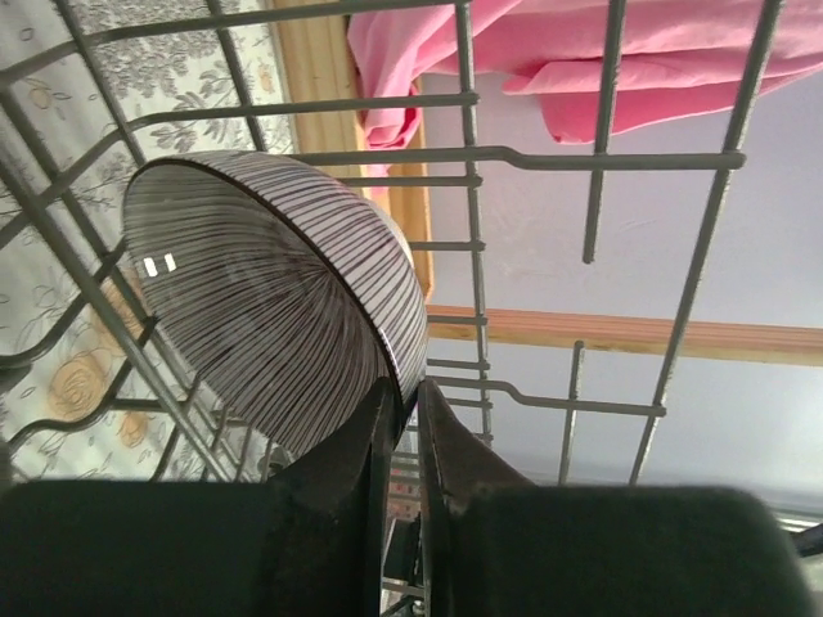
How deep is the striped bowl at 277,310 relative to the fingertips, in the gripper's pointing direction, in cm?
around 5.0 cm
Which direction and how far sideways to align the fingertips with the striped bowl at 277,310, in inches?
left: 2.0 in
